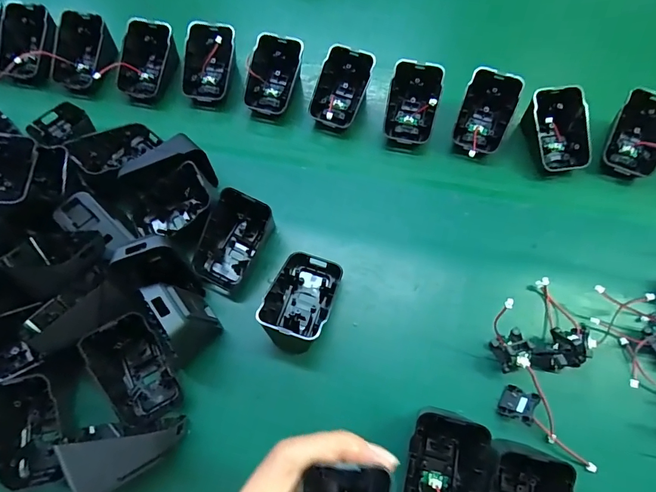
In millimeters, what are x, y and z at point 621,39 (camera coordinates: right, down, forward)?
(550, -386, 781)

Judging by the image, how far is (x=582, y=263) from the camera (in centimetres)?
32.8

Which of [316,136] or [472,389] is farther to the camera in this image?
[316,136]

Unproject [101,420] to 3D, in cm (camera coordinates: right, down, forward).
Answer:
(-15.4, 11.9, 28.3)

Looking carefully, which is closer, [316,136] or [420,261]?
[420,261]

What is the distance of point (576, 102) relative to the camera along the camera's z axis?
354mm

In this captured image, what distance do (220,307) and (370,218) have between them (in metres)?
0.139

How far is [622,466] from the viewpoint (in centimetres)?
27.2

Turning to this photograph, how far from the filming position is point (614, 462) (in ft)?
0.897

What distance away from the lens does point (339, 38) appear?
883 mm

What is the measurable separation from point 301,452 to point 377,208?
0.684 ft

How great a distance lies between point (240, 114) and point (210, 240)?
5.78 inches

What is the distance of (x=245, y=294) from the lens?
1.043ft

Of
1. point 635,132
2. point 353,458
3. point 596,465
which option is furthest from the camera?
point 635,132

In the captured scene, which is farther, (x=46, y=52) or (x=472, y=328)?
(x=46, y=52)

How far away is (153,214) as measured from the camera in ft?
1.094

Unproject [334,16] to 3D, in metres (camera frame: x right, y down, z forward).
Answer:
(0.013, -0.465, 0.843)

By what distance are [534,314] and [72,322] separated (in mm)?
319

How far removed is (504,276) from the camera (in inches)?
12.64

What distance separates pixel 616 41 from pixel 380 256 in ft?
2.581

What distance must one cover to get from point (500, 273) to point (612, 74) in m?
0.746

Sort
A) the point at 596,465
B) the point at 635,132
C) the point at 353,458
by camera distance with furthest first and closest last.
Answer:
the point at 635,132
the point at 596,465
the point at 353,458

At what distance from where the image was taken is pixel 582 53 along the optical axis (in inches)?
32.57
